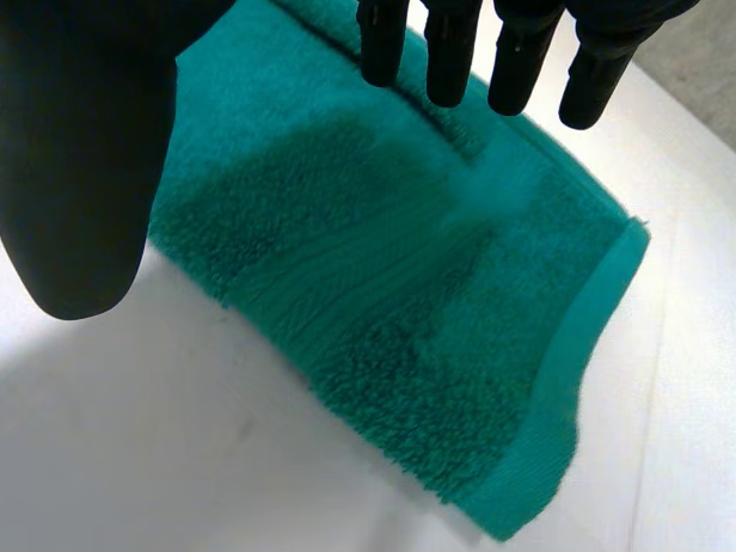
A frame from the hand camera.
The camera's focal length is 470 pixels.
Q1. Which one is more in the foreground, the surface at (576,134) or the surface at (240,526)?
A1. The surface at (240,526)

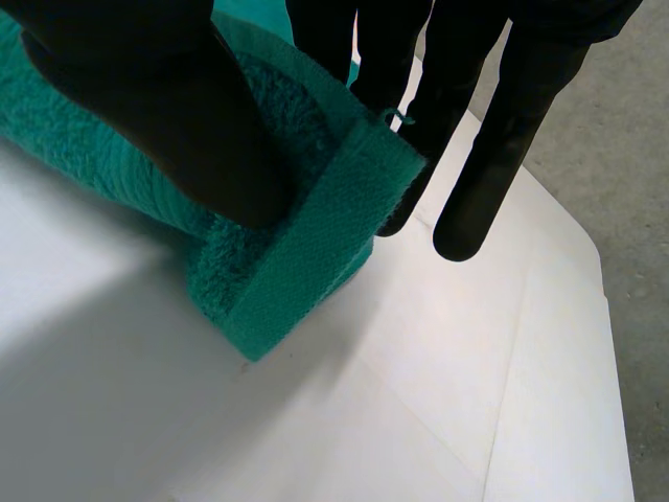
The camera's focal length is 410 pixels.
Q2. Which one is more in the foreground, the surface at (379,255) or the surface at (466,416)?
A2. The surface at (466,416)

